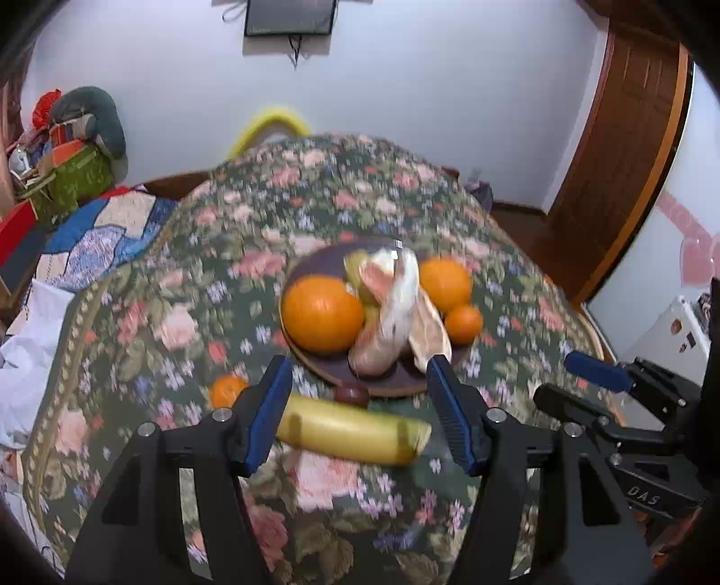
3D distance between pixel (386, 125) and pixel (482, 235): 117.7 cm
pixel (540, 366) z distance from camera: 25.2 cm
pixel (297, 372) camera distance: 21.8 cm
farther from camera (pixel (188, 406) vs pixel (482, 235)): Pixel (482, 235)
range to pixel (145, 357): 18.4 cm
